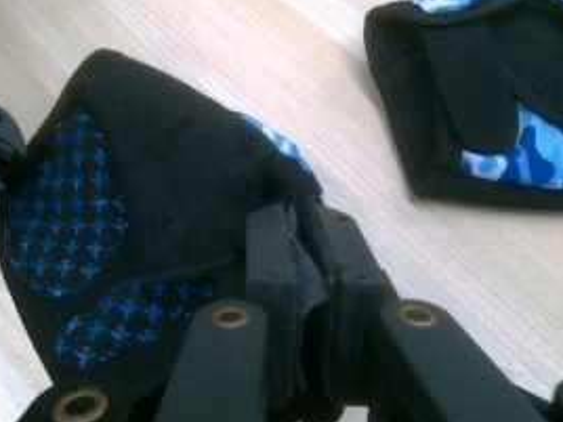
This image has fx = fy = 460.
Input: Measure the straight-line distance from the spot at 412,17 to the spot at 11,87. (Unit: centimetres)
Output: 13.9 centimetres
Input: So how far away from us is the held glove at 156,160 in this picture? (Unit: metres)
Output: 0.096 metres
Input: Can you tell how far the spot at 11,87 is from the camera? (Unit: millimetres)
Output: 157 millimetres
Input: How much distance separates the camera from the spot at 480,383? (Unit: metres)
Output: 0.056 metres
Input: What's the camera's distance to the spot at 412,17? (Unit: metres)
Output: 0.145 metres
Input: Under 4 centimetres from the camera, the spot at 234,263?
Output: no
